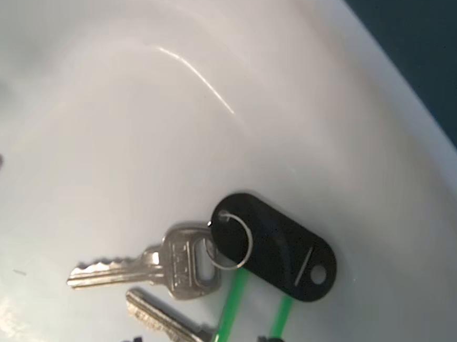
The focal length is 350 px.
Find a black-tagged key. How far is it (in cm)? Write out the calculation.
Position in the image: (293, 262)
Edge pixels: (214, 210), (333, 283)
Size in the image = √((333 - 214)² + (283 - 210)²) = 140 px
Physical size ≈ 4.8 cm
Depth = focal length · physical size / size in the image = 350 · 4.8 / 140 = 12.0 cm
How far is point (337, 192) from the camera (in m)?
0.118
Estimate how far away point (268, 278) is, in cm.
12.2
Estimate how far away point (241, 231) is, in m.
0.122
